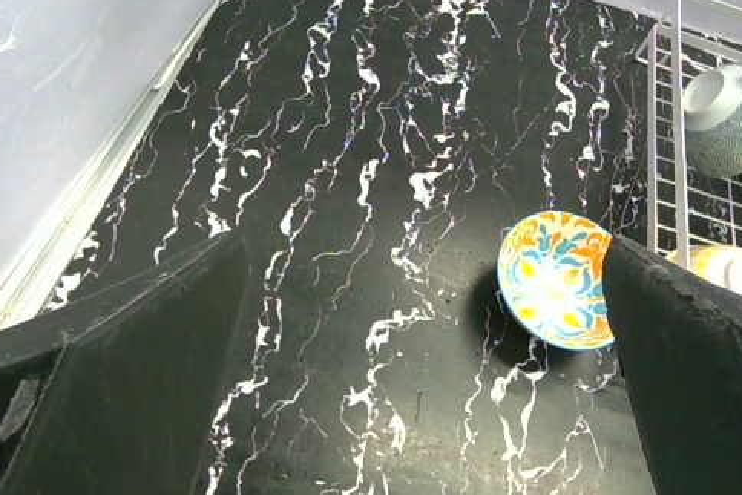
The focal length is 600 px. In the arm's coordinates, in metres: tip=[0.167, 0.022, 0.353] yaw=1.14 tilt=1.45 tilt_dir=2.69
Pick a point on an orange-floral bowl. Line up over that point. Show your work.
Orange-floral bowl: pixel (552, 256)
Where the gripper would land: (326, 450)
Error right in the picture ≈ 0.184 m
Error up in the picture ≈ 0.166 m
Picture right, in the arm's axes = (cos(yaw), sin(yaw)) = (cos(1.14), sin(1.14)) = (0.418, 0.909)
Picture up, in the arm's axes = (-sin(yaw), cos(yaw)) = (-0.909, 0.418)
Move = error right * picture right + error up * picture up = 0.184 * (0.418, 0.909) + 0.166 * (-0.909, 0.418) = (-0.074, 0.237) m
Target = tip + move = (0.167, 0.022) + (-0.074, 0.237) = (0.093, 0.259) m
Length of the move = sqrt((-0.074)^2 + 0.237^2) = 0.248 m
Lined up already (within 0.02 m)? 0.248 >= 0.02, so no
